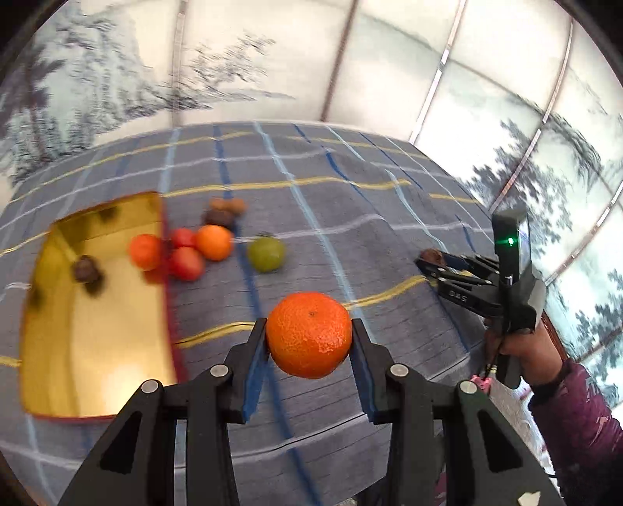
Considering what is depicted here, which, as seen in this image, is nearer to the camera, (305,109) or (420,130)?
(305,109)

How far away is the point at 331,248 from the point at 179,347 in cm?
20.5

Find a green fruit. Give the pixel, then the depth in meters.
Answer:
(267, 253), 0.236 meters

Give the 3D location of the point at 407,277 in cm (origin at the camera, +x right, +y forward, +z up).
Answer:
(12.2, 28.2, -1.6)

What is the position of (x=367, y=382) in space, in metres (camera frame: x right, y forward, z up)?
(0.020, 0.073, -0.040)

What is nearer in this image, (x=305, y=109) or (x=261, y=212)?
(x=261, y=212)

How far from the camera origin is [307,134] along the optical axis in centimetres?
54.0

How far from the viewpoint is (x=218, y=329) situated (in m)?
0.201

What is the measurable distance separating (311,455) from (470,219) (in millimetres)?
541

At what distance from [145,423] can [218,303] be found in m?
0.178

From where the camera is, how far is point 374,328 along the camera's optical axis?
0.236 m

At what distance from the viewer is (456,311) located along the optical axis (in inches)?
10.69

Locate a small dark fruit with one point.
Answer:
(86,269)

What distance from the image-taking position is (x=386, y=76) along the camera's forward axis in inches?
25.76

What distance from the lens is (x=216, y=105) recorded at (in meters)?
0.573

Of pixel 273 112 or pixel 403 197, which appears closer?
pixel 403 197

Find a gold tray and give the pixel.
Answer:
(90, 343)

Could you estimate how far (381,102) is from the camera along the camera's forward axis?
74.6cm

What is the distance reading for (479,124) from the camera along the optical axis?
686 millimetres

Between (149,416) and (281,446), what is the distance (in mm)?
143
